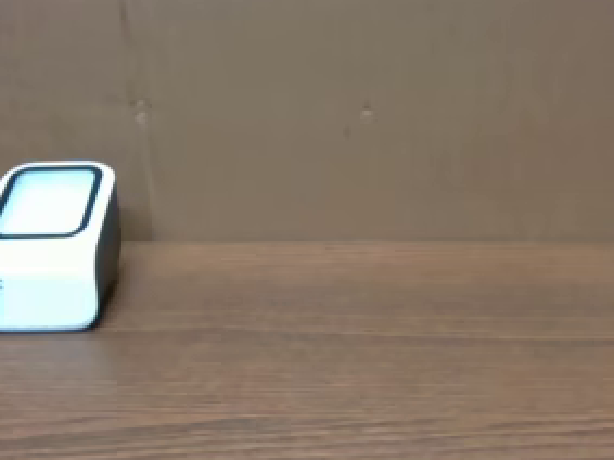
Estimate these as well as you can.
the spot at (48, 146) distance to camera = 63.3 cm
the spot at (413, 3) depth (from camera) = 56.9 cm
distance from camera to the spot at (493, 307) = 52.1 cm
